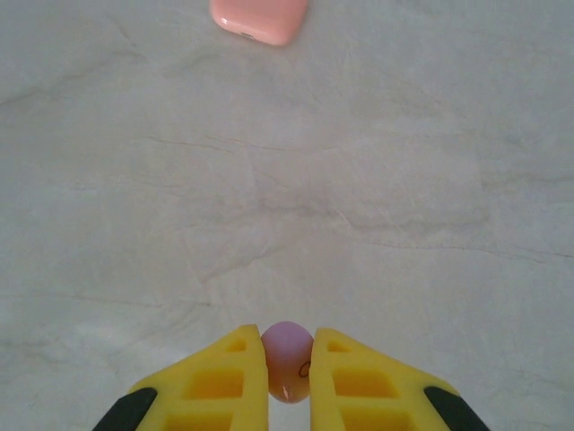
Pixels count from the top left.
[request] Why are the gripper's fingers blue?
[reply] The gripper's fingers are yellow, not blue.
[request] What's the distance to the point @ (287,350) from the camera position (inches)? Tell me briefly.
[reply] 3.2 in or so.
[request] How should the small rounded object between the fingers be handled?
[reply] It should be held with a gentle, steady grip, as its smooth, rounded surface could slip.
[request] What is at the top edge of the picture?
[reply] A glossy pink object with rounded corners
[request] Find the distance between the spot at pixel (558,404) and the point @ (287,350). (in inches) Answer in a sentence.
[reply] My estimate is 10.3 in.
